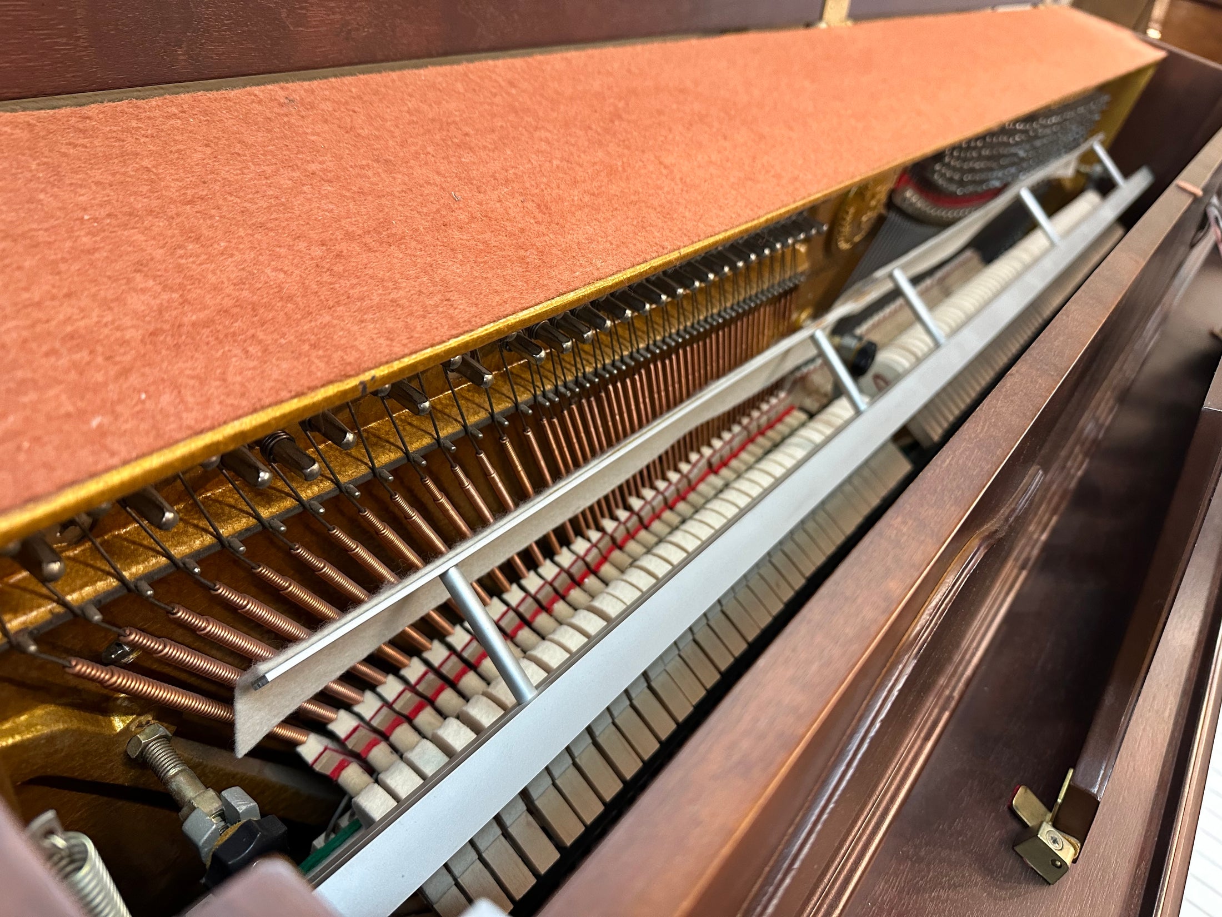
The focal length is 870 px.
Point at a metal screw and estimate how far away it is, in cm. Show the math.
Location: (165, 763)
Edges: (139, 731), (194, 797)
Apparent size = √((194 - 139)² + (797 - 731)²) = 86 px
Actual size ≈ 3.2 cm
Distance from the camera = focal length × actual size / apparent size = 870 × 3.2 / 86 = 32.4 cm
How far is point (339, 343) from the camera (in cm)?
28.8
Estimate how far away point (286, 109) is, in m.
0.37
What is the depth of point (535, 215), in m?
0.37
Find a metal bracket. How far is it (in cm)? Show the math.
Location: (487, 634)
Edges: (446, 570), (528, 699)
Apparent size = √((528 - 446)² + (699 - 570)²) = 153 px
Actual size ≈ 6.1 cm
Distance from the camera = focal length × actual size / apparent size = 870 × 6.1 / 153 = 34.7 cm
